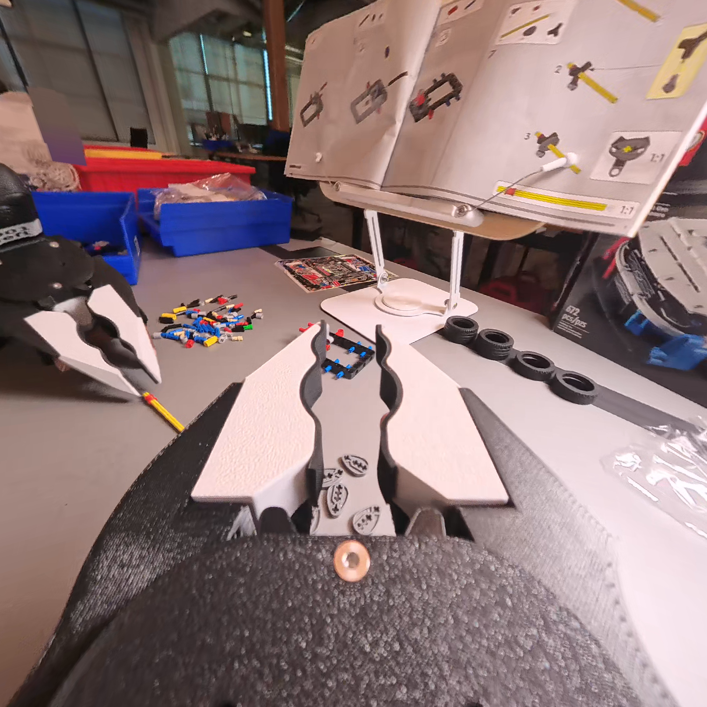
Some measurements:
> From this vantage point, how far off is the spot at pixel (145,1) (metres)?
Approximately 4.615 metres
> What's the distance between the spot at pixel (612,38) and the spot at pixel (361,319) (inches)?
Approximately 13.4 inches
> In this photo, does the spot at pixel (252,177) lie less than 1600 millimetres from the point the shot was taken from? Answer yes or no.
No
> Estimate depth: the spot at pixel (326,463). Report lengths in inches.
Approximately 9.2 inches
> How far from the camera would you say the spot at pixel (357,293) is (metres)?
Approximately 0.509 metres
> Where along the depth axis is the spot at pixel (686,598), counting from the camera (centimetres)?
Approximately 17.4 centimetres
